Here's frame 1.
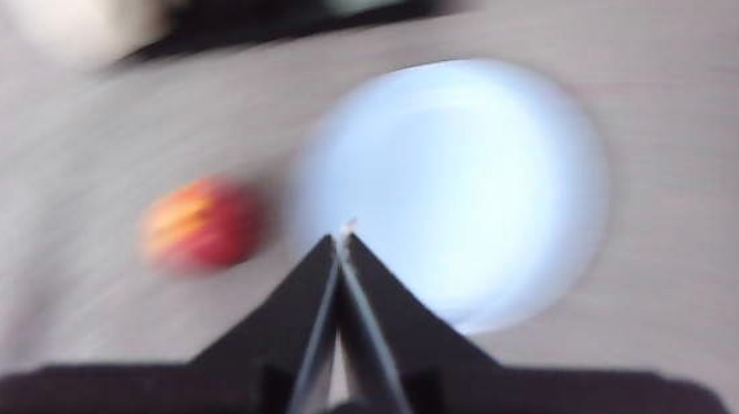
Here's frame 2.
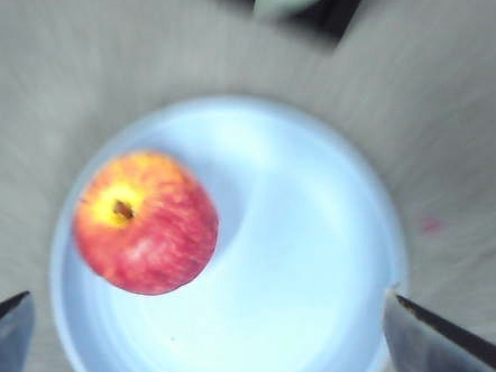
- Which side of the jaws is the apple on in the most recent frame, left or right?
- left
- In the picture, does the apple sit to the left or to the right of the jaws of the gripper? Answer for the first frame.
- left
